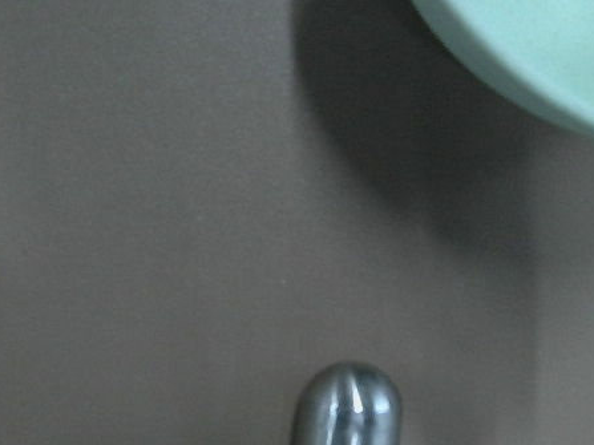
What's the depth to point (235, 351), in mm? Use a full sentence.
From the look of it, point (235, 351) is 157 mm from the camera.

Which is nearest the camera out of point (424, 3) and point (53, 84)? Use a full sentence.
Between point (424, 3) and point (53, 84), the lens is nearest to point (424, 3).

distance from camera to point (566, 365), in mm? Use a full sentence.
The depth of point (566, 365) is 162 mm.

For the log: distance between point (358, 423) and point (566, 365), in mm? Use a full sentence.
From point (358, 423) to point (566, 365) it is 60 mm.

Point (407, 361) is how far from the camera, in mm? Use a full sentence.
The camera is separated from point (407, 361) by 160 mm.

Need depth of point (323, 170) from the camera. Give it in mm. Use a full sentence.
Point (323, 170) sits 157 mm from the camera.

